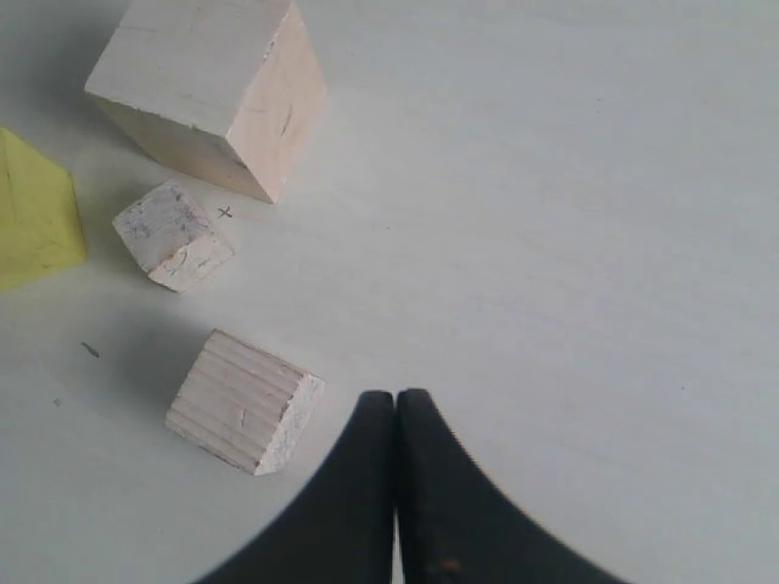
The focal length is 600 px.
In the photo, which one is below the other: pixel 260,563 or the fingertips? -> Pixel 260,563
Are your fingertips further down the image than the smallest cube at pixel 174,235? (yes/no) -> Yes
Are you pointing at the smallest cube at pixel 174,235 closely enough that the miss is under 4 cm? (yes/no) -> No
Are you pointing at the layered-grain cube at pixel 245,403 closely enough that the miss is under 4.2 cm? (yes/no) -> No
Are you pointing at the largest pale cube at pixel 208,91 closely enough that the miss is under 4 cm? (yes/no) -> No
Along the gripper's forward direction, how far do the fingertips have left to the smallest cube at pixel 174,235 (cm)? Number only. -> 19.4
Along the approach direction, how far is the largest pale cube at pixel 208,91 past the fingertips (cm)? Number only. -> 19.1
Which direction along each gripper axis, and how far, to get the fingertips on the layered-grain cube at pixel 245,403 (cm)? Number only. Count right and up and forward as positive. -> -6.4, -7.8, 13.3
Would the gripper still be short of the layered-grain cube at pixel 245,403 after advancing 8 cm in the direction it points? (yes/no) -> Yes
